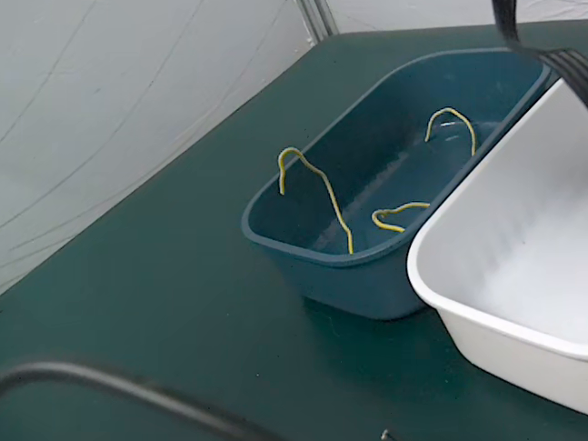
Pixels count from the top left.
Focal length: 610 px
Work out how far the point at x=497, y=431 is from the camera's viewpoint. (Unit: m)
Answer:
Maybe 0.299m.
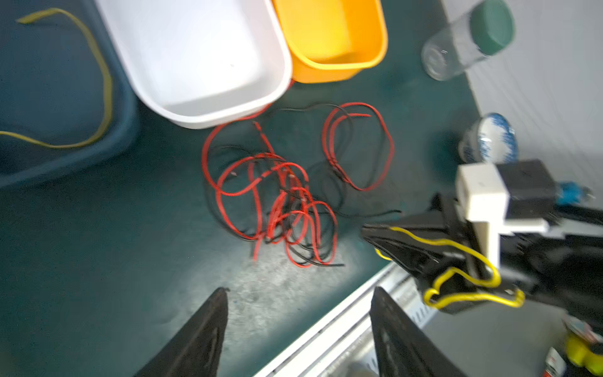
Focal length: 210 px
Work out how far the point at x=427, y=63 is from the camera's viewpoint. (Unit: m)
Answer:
Maybe 0.421m.
